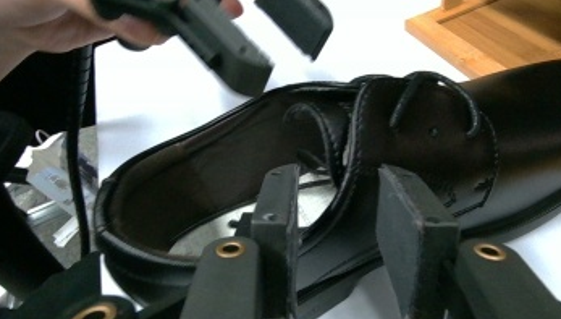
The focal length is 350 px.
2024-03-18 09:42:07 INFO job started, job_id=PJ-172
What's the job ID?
The job ID is PJ-172.
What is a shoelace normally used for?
Fastening a shoe
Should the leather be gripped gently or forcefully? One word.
Gently
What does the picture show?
Dark gripper jaws are positioned around a black lace-up shoe on a white surface, with a hand and a wooden object also in view.
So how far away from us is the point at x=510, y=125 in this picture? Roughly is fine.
160 mm.
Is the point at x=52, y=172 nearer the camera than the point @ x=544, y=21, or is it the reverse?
The point @ x=544, y=21.
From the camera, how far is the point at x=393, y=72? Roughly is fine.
291 mm.
